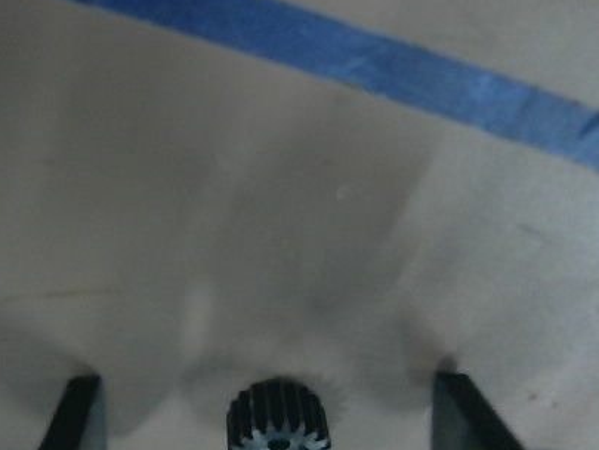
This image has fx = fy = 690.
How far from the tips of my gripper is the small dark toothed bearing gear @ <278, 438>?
0.017 m

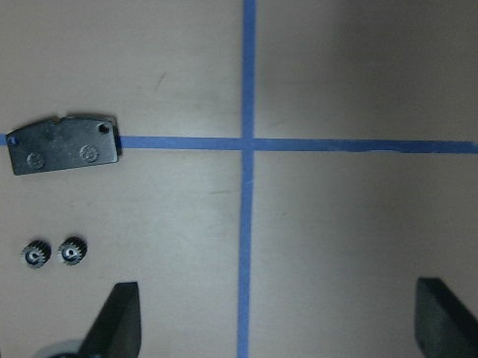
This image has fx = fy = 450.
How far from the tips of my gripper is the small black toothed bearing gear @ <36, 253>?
0.291 m

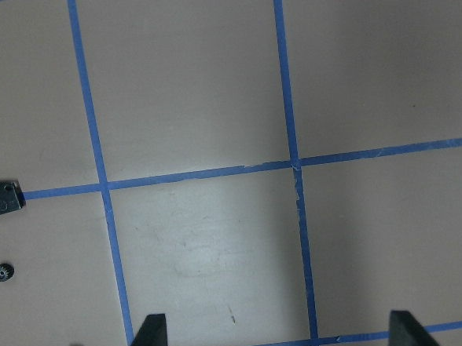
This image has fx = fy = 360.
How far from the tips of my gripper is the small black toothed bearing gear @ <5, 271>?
0.442 m

